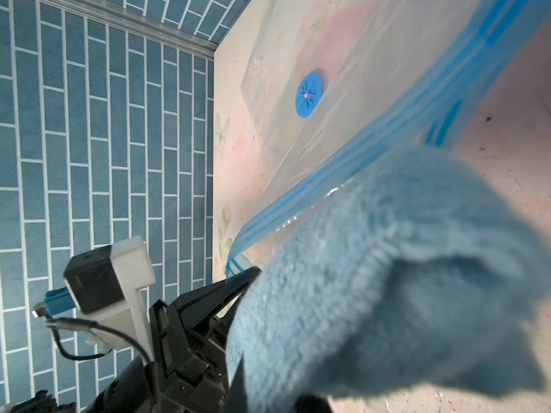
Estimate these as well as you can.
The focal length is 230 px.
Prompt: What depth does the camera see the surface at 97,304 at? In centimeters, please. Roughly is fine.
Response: ~15cm

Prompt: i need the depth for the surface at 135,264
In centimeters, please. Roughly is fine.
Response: ~15cm

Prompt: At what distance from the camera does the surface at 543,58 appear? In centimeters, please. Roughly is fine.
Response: ~16cm

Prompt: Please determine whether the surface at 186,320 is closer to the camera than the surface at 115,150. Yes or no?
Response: Yes

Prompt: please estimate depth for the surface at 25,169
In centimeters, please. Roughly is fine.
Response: ~49cm

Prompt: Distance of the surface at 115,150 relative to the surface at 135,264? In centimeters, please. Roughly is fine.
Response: ~56cm

